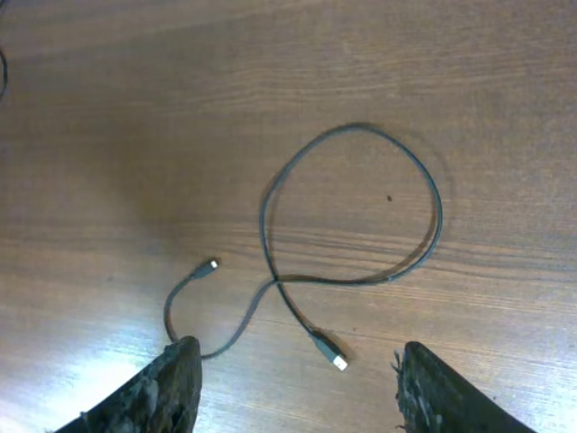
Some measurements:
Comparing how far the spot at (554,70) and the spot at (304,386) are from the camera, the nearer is the spot at (554,70).
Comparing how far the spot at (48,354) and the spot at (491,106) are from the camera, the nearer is the spot at (491,106).
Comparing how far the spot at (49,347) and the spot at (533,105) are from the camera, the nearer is the spot at (533,105).
